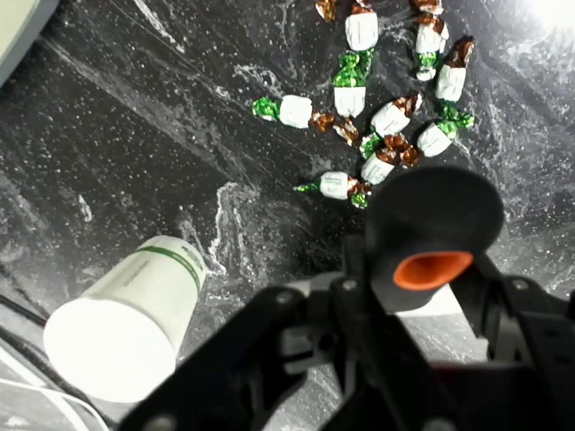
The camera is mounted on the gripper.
Q1. Estimate the camera's range to the candy at (350, 102). Measure in cm. Just the number.
A1. 29.7

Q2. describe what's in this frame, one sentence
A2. A black gripper with an orange patch is over a dark marbled surface with wrapped candies and a white paper cup lying on its side.

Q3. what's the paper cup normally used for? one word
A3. Drinking

Q4. If I'm looking through this camera, how far away is the white paper cup at (126, 323)? Measure in cm. Just the number.
A4. 29.0

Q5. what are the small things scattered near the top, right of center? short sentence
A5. They are candies in white, green and brown wrappers.

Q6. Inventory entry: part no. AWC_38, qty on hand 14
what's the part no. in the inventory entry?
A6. AWC_38

